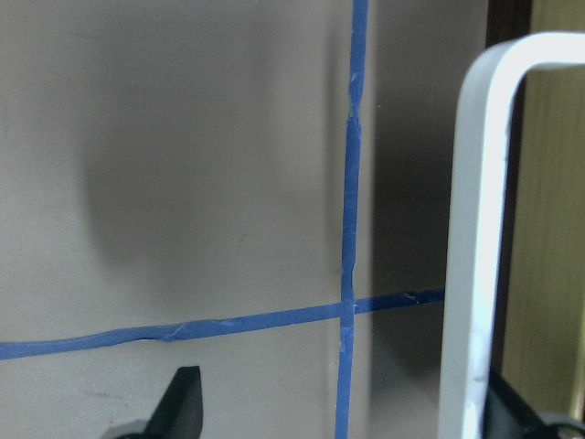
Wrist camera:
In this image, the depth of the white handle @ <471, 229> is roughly fourteen centimetres.
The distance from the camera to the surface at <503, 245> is seventeen centimetres.
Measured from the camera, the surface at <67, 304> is twenty-two centimetres away.
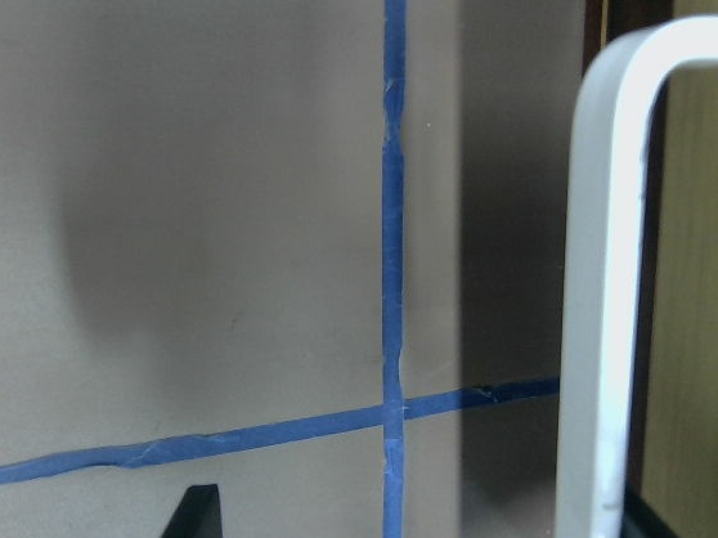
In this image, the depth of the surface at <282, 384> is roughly twenty-six centimetres.
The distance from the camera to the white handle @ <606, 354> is fourteen centimetres.
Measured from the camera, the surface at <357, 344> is twenty-seven centimetres away.
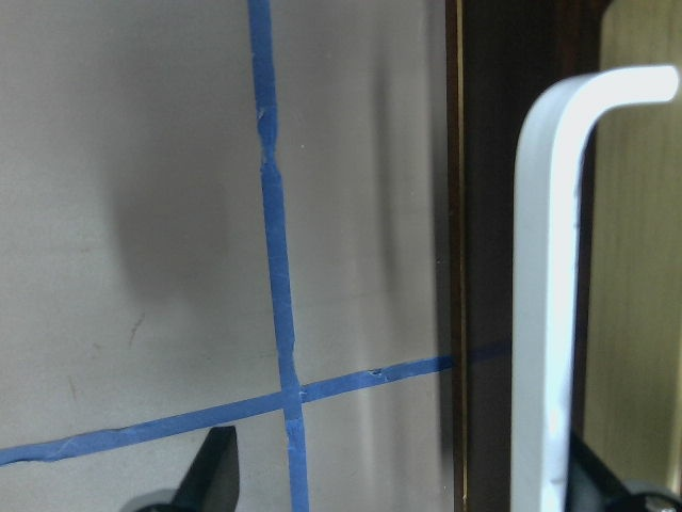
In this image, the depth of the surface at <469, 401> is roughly thirty centimetres.
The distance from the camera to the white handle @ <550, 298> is fourteen centimetres.
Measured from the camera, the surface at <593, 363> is seventeen centimetres away.
